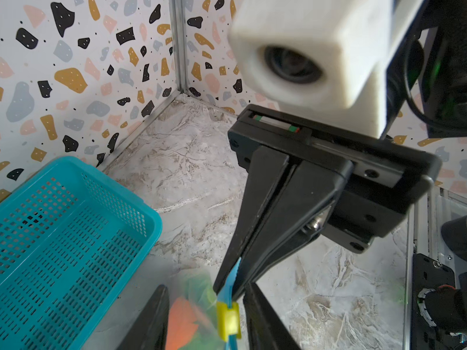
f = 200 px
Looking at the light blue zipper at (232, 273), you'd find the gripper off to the left in this shot.
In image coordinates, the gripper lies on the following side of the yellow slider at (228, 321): left.
